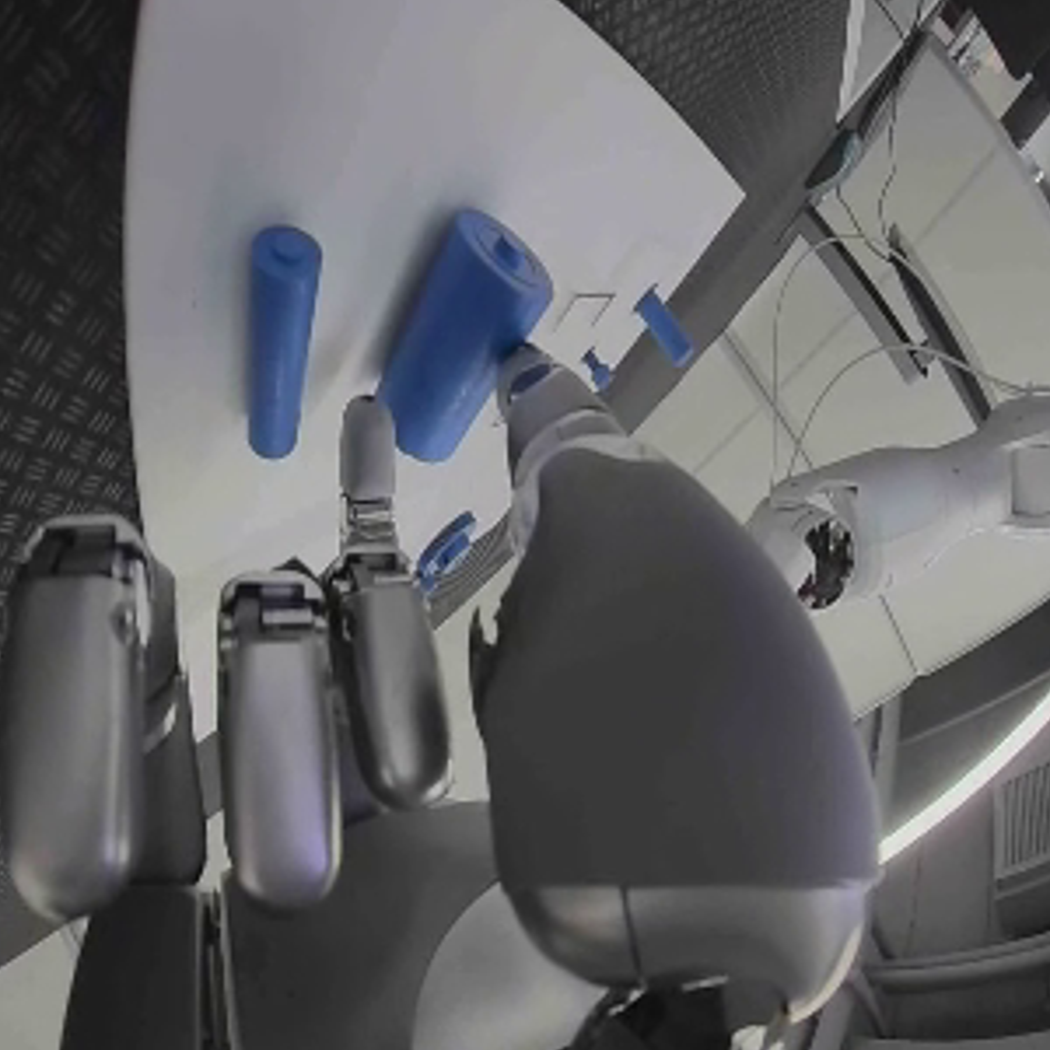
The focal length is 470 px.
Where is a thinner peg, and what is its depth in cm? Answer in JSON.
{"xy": [281, 334], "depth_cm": 8.8}
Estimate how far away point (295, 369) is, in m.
0.10
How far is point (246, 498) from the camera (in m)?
0.15
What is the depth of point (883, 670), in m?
1.27
